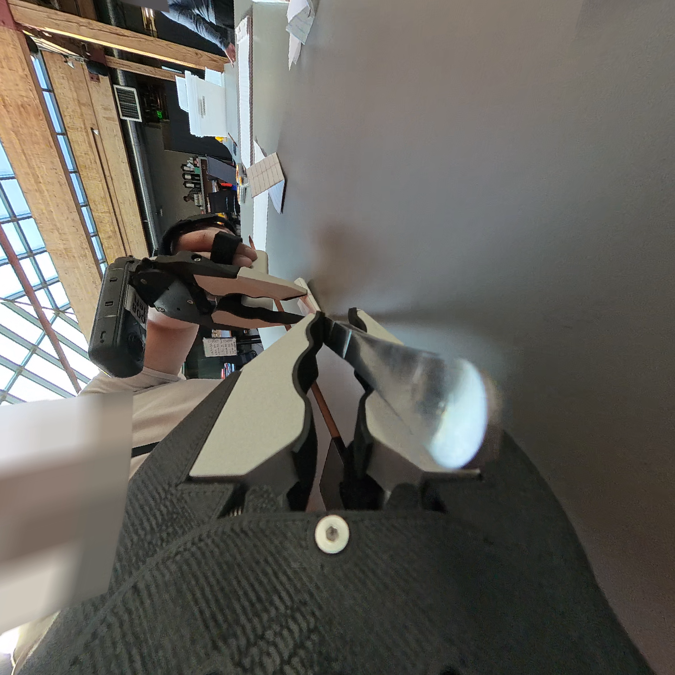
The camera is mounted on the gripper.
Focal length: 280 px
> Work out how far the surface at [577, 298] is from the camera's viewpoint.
8.0 cm
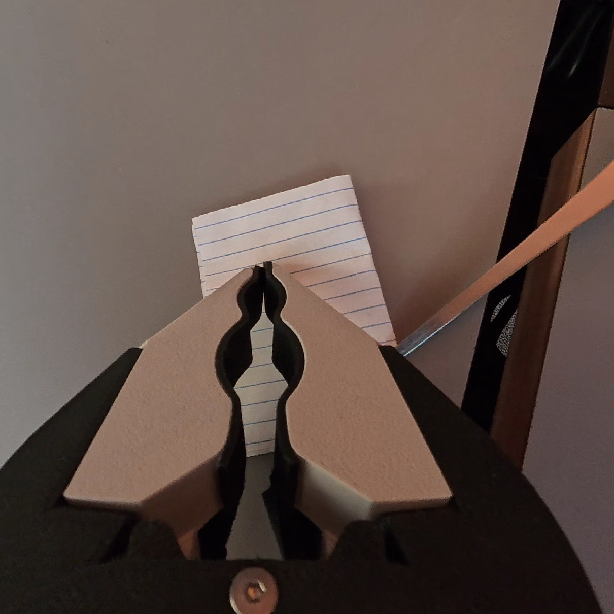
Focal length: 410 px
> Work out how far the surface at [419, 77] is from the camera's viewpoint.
17.3 cm
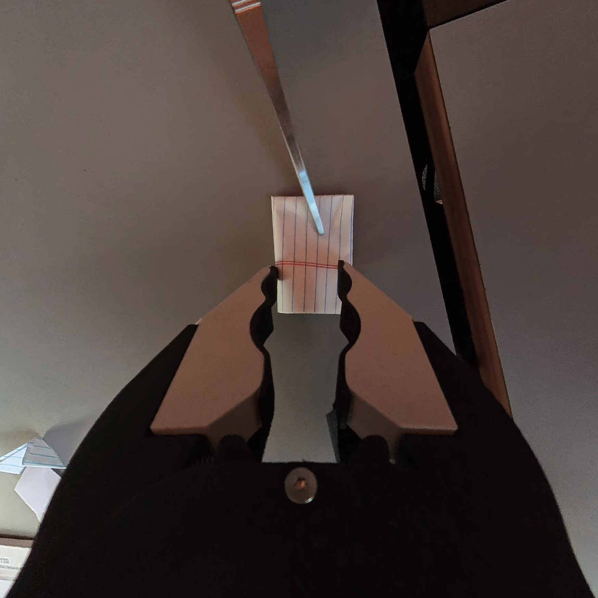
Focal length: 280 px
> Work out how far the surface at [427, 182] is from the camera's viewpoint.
14.2 cm
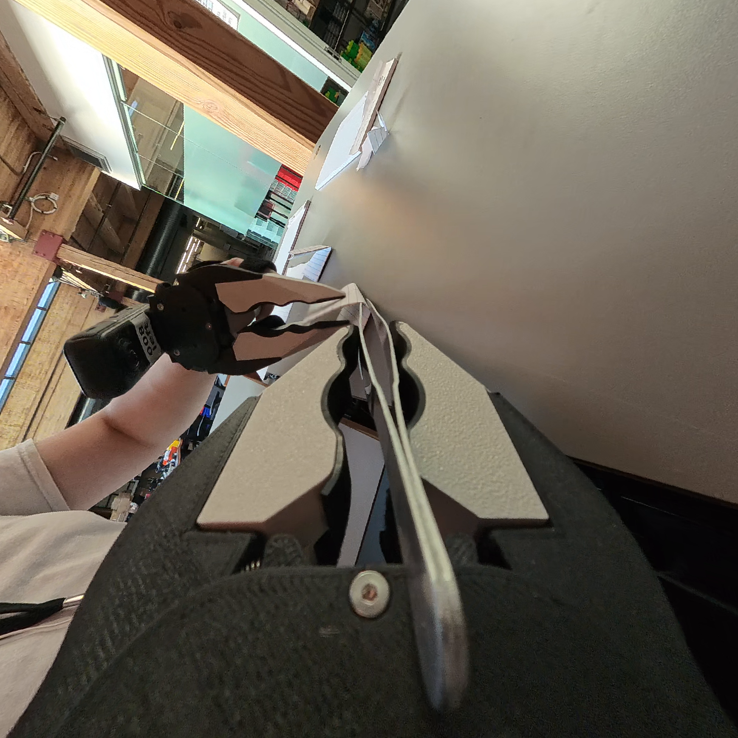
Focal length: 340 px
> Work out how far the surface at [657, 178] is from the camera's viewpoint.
10.5 cm
